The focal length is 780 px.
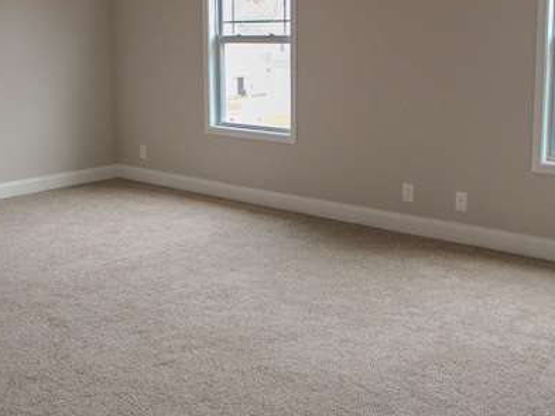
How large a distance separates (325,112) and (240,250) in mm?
1254

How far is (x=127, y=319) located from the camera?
3.72m

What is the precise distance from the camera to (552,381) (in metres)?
3.09

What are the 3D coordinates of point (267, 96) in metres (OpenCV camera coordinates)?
(-0.08, -0.85, 5.90)

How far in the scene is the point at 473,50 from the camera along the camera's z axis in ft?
15.1

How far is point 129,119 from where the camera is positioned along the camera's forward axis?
683 cm

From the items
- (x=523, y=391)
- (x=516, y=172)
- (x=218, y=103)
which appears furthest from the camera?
(x=218, y=103)

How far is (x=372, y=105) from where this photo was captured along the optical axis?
5.15 meters

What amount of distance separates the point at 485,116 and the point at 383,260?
1061 millimetres

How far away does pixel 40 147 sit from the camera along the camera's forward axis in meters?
6.42

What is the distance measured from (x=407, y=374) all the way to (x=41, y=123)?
14.1ft

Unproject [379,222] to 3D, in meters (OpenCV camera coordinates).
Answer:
(0.69, 0.09, 5.26)

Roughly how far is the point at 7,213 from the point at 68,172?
3.29ft

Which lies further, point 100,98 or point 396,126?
point 100,98

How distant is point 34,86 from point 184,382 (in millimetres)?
3976

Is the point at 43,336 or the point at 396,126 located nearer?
the point at 43,336

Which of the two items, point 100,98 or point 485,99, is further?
point 100,98

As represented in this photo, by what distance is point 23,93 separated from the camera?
6242mm

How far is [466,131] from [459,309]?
1.36 metres

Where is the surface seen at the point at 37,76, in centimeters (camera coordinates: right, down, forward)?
(-196, -107, 631)

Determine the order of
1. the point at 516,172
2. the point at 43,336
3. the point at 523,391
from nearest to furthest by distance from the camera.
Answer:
the point at 523,391, the point at 43,336, the point at 516,172

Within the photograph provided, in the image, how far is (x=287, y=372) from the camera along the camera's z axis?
3166mm

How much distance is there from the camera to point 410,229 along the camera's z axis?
16.8 ft
